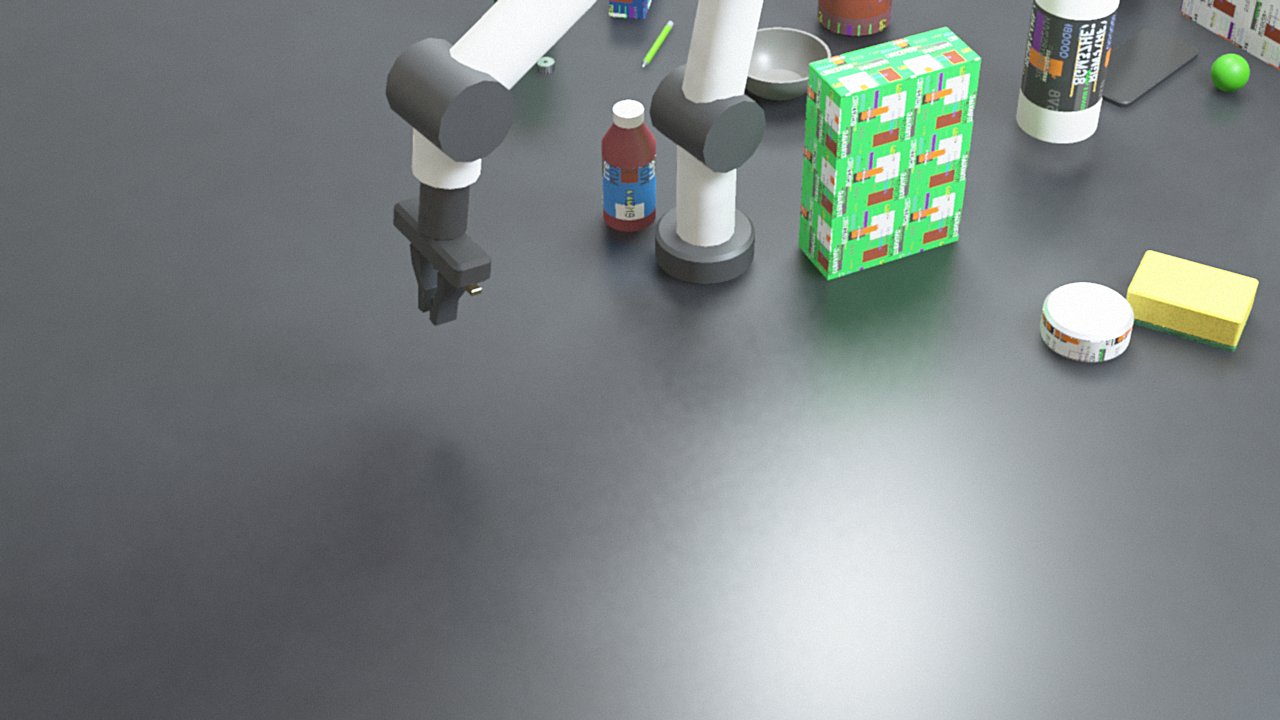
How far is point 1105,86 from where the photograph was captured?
2.226 meters

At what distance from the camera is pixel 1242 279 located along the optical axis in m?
1.915

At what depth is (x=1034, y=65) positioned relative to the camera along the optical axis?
2.119 meters

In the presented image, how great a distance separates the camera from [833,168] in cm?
189.4

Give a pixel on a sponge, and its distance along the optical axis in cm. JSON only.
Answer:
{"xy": [1191, 300], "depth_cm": 189.1}

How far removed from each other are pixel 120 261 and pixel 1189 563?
1081 millimetres

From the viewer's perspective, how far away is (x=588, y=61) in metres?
2.286

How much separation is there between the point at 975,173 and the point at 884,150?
0.808 feet

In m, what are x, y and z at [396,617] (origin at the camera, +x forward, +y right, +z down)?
(1.646, -0.202, 0.214)

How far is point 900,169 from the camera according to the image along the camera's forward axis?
192.8cm

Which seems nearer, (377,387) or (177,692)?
(177,692)

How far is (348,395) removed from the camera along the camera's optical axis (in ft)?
6.081

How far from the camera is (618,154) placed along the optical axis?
6.505 feet

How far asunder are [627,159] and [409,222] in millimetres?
302

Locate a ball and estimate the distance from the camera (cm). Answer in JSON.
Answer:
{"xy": [1230, 72], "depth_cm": 220.3}

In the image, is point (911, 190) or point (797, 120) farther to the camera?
point (797, 120)

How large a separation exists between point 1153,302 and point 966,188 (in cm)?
27.6

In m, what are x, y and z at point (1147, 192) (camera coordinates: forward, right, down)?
(2.089, 0.535, -0.177)

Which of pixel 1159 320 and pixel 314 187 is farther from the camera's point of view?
pixel 314 187
